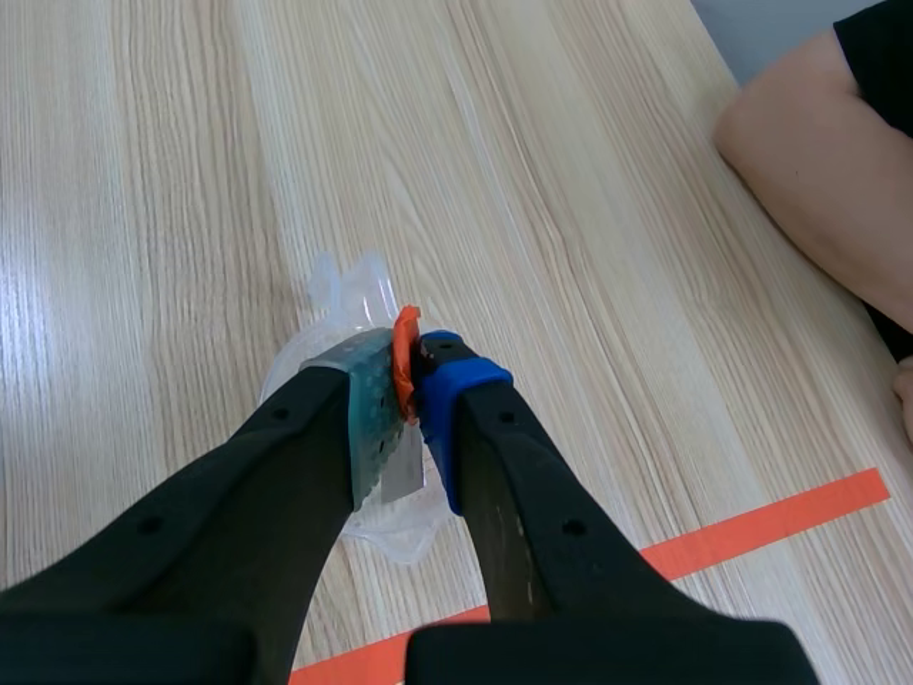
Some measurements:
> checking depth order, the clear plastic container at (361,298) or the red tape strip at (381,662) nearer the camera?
red tape strip
